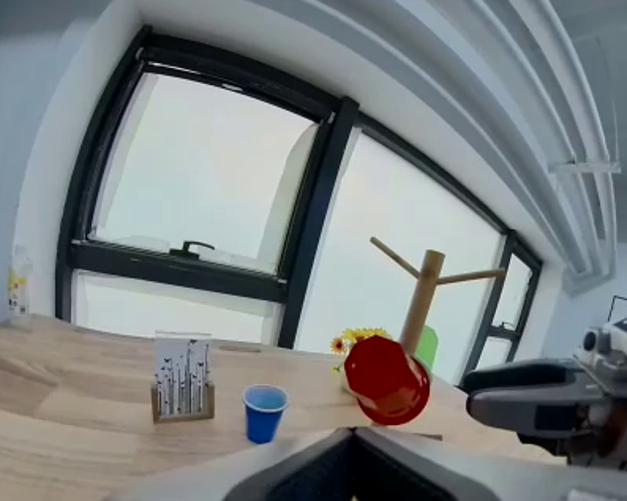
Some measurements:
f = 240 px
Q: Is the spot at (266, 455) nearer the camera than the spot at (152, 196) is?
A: yes
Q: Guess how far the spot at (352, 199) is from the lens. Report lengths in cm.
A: 117.6 centimetres
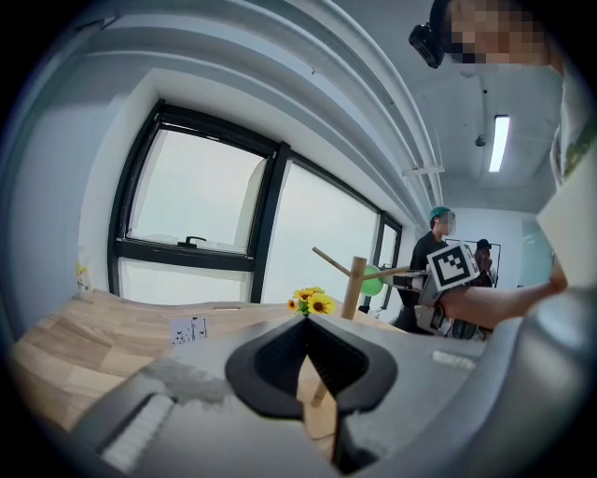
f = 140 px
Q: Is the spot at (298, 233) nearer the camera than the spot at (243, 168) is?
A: no
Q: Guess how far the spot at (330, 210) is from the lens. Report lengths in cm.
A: 135.9 centimetres
